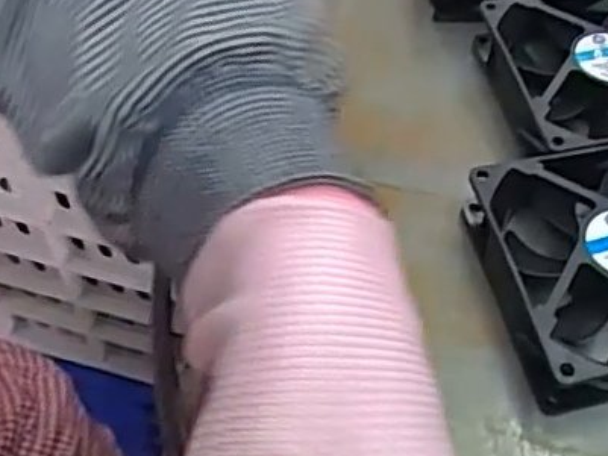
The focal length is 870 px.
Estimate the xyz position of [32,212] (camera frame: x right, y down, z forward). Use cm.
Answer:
(-18.1, -1.1, 60.9)

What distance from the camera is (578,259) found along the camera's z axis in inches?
11.98

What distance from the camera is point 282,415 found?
0.552 ft

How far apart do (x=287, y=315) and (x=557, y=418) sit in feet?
0.520

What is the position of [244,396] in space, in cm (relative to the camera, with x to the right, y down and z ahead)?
(-1.1, 3.1, 16.8)

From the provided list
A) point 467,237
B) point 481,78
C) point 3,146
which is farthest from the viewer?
point 3,146

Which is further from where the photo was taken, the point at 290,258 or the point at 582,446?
the point at 582,446

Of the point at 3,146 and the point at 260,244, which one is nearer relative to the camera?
the point at 260,244

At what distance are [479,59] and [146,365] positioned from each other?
0.430 metres

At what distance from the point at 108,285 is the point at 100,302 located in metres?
0.021

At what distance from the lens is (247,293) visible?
17.4 cm

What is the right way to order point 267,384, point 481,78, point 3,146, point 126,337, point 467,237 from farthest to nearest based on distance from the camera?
1. point 126,337
2. point 3,146
3. point 481,78
4. point 467,237
5. point 267,384

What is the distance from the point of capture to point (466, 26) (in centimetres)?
41.4

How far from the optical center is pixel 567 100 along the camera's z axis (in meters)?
0.364

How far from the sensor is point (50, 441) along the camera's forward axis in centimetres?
42.5

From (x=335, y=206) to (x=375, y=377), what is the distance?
1.39 inches

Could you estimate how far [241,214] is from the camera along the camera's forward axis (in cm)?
17.7

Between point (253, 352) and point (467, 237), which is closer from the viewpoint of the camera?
point (253, 352)

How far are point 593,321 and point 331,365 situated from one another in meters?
0.163

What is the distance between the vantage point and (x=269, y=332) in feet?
0.565

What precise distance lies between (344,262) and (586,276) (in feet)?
0.512

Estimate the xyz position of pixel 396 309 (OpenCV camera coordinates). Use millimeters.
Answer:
(20, 17, 185)

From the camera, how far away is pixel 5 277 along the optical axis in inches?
27.35
